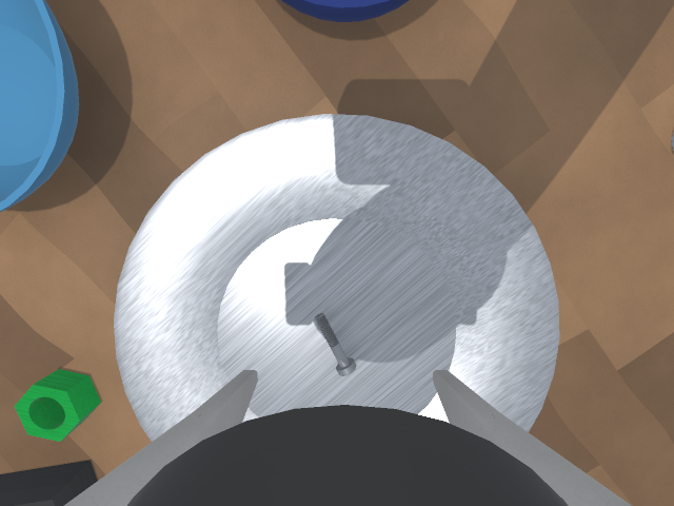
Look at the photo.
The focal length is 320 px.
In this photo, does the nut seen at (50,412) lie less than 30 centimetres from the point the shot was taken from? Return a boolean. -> True
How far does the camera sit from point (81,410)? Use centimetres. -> 18.4
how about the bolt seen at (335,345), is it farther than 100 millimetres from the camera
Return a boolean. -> True
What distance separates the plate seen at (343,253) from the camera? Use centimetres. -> 17.9
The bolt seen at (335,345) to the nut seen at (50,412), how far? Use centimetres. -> 17.6
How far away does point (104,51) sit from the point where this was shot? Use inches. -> 6.6
